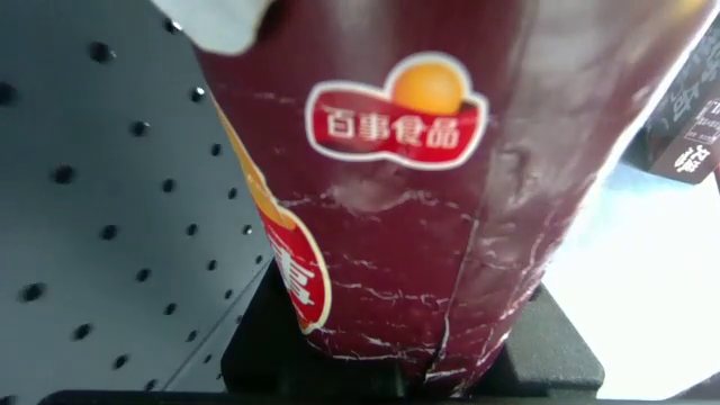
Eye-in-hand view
How much distance lies between the spot at [153, 173] and the spot at [586, 315], point to point?
Options: 0.139m | 0.272m
Answer: 0.272m
Note to self: check how much farther the spot at [230, 287] is from the camera than the spot at [153, 173].
Options: 0.092m | 0.063m
Answer: 0.063m
In terms of distance to the camera, which is greater: the spot at [111, 269] or the spot at [695, 259]?
Options: the spot at [111, 269] | the spot at [695, 259]
Answer: the spot at [695, 259]
Tell me how far into the scene the spot at [99, 284] sits, measured from the camera.
Options: 0.269m | 1.143m | 0.131m | 0.555m
Answer: 0.131m
Which of these is closer to the viewer: the spot at [586, 315] or the spot at [87, 356]?
Options: the spot at [87, 356] | the spot at [586, 315]
Answer: the spot at [87, 356]
What's the 3D distance the spot at [87, 356] to the spot at [230, 287]?
Options: 0.072m | 0.105m | 0.049m | 0.155m
Answer: 0.072m
